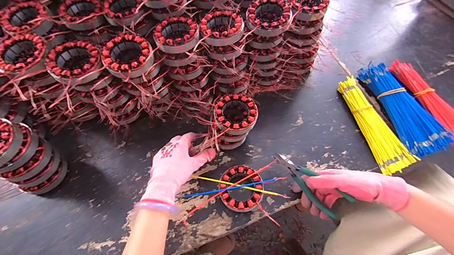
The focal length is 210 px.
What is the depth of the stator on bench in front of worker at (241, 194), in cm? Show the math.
Opposite edges: (240, 164), (240, 212)
Physical size ≈ 9.7 cm
Apparent size = 212 − 164 = 48 px
Depth = focal length × physical size / apparent size = 210 × 9.7 / 48 = 42.4 cm
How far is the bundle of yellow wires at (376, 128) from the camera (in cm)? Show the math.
Opposite edges: (338, 82), (407, 167)
Physical size ≈ 25.5 cm
Apparent size = √((407 − 338)² + (167 − 82)²) = 109 px
Depth = focal length × physical size / apparent size = 210 × 25.5 / 109 = 49.1 cm
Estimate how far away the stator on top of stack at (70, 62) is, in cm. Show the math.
Opposite edges: (45, 62), (101, 62)
Physical size ≈ 10.1 cm
Apparent size = 101 − 45 = 56 px
Depth = focal length × physical size / apparent size = 210 × 10.1 / 56 = 37.9 cm
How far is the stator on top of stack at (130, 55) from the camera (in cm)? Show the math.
Opposite edges: (101, 55), (153, 55)
Physical size ≈ 9.8 cm
Apparent size = 153 − 101 = 52 px
Depth = focal length × physical size / apparent size = 210 × 9.8 / 52 = 39.6 cm
